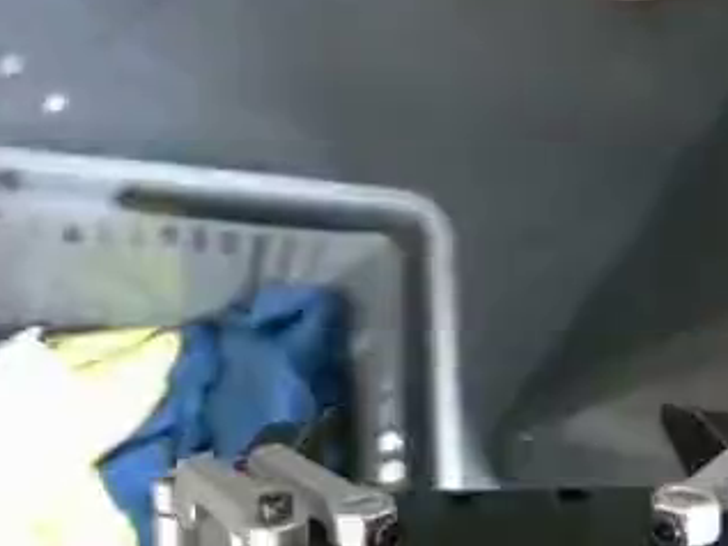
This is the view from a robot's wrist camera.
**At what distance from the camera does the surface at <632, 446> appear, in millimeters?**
Maybe 639 millimeters.

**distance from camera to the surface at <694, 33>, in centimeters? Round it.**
82 centimeters.

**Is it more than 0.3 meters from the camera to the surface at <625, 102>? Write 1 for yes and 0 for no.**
1

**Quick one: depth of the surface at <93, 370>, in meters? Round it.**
I'd say 0.50 meters.

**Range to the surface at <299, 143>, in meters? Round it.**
It's 0.69 meters away.

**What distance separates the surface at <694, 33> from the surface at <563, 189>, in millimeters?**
Looks like 289 millimeters.

